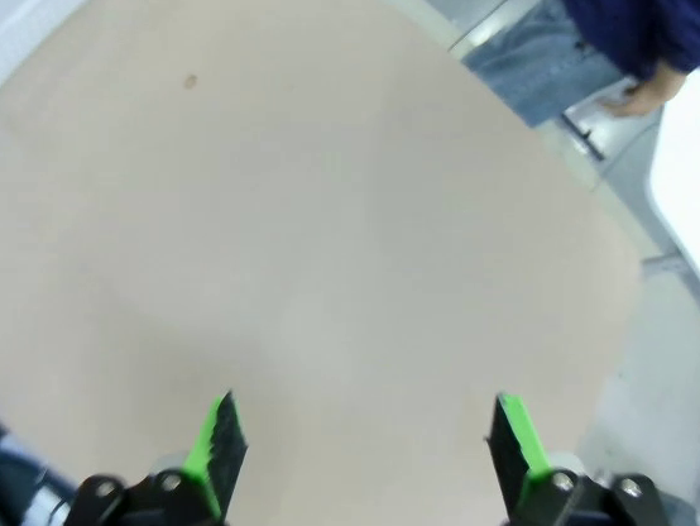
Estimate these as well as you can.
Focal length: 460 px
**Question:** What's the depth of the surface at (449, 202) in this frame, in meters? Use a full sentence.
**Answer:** The surface at (449, 202) has a depth from the camera of 0.467 m.

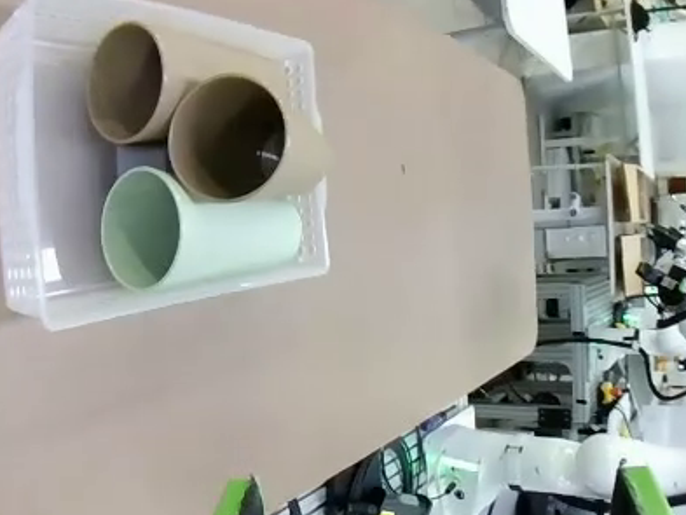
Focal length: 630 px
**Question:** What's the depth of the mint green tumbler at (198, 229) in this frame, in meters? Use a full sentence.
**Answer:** The mint green tumbler at (198, 229) has a depth from the camera of 0.420 m.

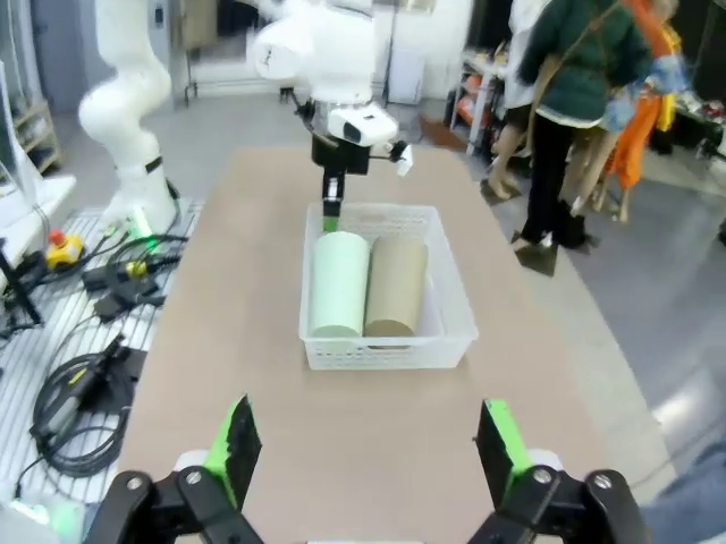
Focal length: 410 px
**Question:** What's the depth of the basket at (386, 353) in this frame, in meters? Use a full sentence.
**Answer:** The basket at (386, 353) has a depth from the camera of 0.492 m.

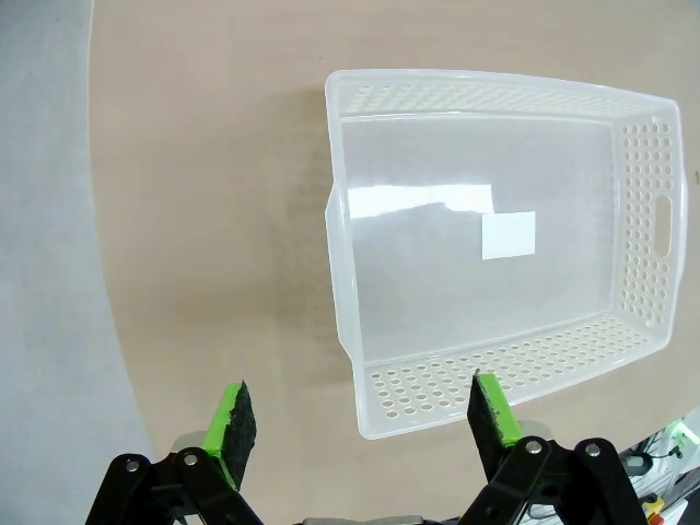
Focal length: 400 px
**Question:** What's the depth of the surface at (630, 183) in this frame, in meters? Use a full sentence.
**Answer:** The surface at (630, 183) has a depth from the camera of 0.291 m.

